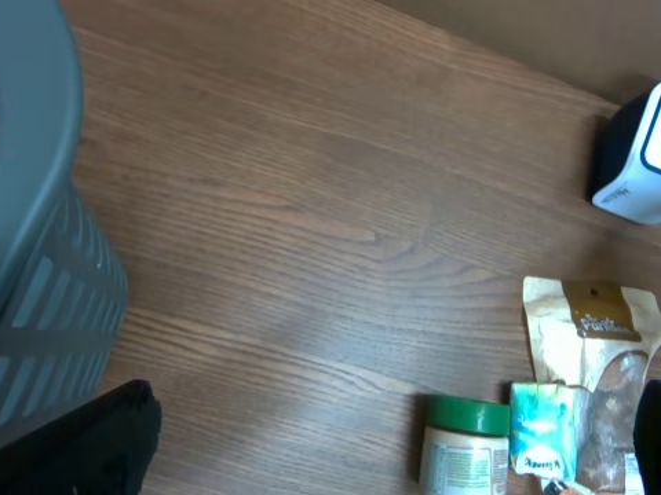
Question: How far from the camera would you say the spot at (511, 135) is?
(A) 996 mm
(B) 472 mm
Answer: B

Question: how far away is the spot at (51, 139) from the spot at (4, 179)
Answer: 16 mm.

Question: depth of the spot at (445, 448)
(A) 500 mm
(B) 330 mm
Answer: B

Question: Estimate how far from the lens the spot at (214, 431) is.
(A) 574 mm
(B) 228 mm
(C) 362 mm
Answer: C

Question: Report the depth value at the spot at (4, 179).
(A) 69 mm
(B) 131 mm
Answer: B

Question: Tell me the distance from the camera to the spot at (8, 252).
(A) 319 mm
(B) 505 mm
(C) 202 mm
(D) 128 mm
Answer: D

